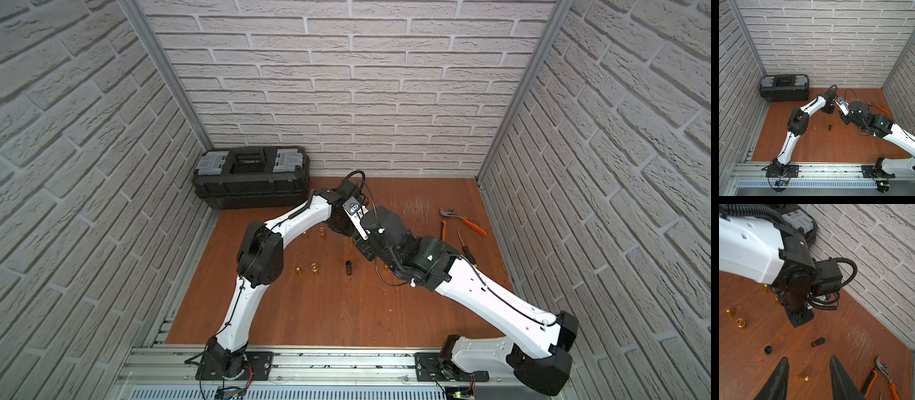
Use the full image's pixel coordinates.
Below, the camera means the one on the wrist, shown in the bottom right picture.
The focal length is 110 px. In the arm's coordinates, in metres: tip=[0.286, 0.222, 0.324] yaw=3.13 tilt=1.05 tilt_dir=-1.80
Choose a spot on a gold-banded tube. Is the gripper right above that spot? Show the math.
Gold-banded tube: at (817, 341)
Spot straight below the gripper: (775, 369)
Offset right in the image ≈ 0.118 m
Offset up in the image ≈ 0.075 m
Image right, in the arm's axes = (cos(yaw), sin(yaw)) = (cos(3.13), sin(3.13)) = (-1.000, 0.012)
Image up, in the arm's axes = (-sin(yaw), cos(yaw)) = (-0.012, -1.000)
Move = offset right · image right + offset up · image up = 0.118 · (-1.000, 0.012) + 0.075 · (-0.012, -1.000) = (-0.119, -0.074) m
Goal = tip + move = (0.286, 0.222) + (-0.119, -0.074) = (0.167, 0.148) m
Distance to move = √((-0.119)² + (-0.074)²) = 0.140 m
Lined up (within 0.02 m)? 0.140 ≥ 0.02, so no
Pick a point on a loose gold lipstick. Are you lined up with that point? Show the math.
Loose gold lipstick: at (804, 378)
Spot straight below the gripper: (775, 369)
Offset right in the image ≈ 0.077 m
Offset up in the image ≈ -0.019 m
Image right, in the arm's axes = (cos(yaw), sin(yaw)) = (cos(3.13), sin(3.13)) = (-1.000, 0.012)
Image up, in the arm's axes = (-sin(yaw), cos(yaw)) = (-0.012, -1.000)
Move = offset right · image right + offset up · image up = 0.077 · (-1.000, 0.012) + (-0.019) · (-0.012, -1.000) = (-0.077, 0.020) m
Goal = tip + move = (0.286, 0.222) + (-0.077, 0.020) = (0.209, 0.242) m
Distance to move = √((-0.077)² + 0.020²) = 0.080 m
Lined up (within 0.02 m)? 0.080 ≥ 0.02, so no
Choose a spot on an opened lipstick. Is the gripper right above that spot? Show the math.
Opened lipstick: at (740, 322)
Spot straight below the gripper: (775, 369)
Offset right in the image ≈ -0.124 m
Offset up in the image ≈ 0.111 m
Image right, in the arm's axes = (cos(yaw), sin(yaw)) = (cos(3.13), sin(3.13)) = (-1.000, 0.012)
Image up, in the arm's axes = (-sin(yaw), cos(yaw)) = (-0.012, -1.000)
Move = offset right · image right + offset up · image up = -0.124 · (-1.000, 0.012) + 0.111 · (-0.012, -1.000) = (0.123, -0.112) m
Goal = tip + move = (0.286, 0.222) + (0.123, -0.112) = (0.409, 0.110) m
Distance to move = √(0.123² + (-0.112)²) = 0.166 m
Lined up (within 0.02 m)? 0.166 ≥ 0.02, so no
